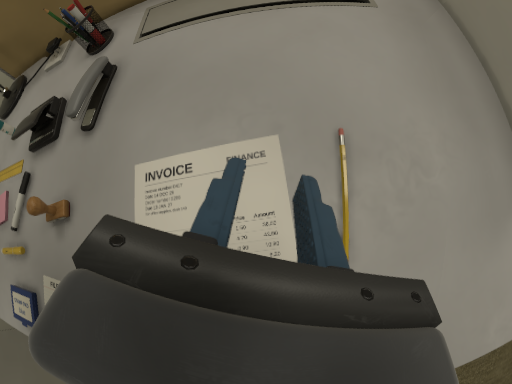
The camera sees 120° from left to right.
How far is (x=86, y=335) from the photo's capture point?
0.034m

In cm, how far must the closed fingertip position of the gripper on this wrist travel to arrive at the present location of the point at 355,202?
16.1

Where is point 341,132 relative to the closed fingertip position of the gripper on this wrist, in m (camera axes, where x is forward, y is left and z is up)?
(0.132, -0.097, 0.066)

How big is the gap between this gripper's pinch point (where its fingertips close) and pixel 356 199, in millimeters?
162

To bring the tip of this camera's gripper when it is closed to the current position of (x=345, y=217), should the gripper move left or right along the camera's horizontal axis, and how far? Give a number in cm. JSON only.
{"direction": "right", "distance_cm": 9.2}

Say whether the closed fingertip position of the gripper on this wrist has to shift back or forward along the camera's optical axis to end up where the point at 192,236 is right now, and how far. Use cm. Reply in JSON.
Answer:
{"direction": "back", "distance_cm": 7.4}

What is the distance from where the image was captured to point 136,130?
1.125 feet

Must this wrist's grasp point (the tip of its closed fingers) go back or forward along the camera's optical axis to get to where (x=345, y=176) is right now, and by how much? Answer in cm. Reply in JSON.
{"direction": "forward", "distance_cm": 12.0}

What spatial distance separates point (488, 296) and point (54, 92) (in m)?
0.938

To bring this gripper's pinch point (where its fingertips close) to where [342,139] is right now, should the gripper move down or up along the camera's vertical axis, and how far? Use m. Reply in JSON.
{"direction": "up", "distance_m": 0.057}

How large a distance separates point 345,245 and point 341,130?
13.9 centimetres

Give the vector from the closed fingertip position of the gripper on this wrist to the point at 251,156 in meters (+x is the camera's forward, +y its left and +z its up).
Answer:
(0.150, 0.015, 0.037)

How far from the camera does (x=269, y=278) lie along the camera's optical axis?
0.060 metres

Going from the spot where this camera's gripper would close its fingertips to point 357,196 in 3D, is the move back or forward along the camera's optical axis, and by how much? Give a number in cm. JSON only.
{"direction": "forward", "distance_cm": 11.9}

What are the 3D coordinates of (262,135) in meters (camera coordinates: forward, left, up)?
(0.307, -0.008, 0.072)

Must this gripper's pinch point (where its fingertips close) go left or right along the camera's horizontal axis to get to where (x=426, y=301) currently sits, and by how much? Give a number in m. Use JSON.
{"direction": "right", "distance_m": 0.048}

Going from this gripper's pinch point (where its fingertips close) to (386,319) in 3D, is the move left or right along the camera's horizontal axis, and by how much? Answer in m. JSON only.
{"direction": "right", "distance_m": 0.027}

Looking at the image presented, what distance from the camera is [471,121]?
26.4cm

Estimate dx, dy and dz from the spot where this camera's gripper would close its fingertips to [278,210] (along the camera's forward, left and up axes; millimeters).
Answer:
(130, -17, -29)
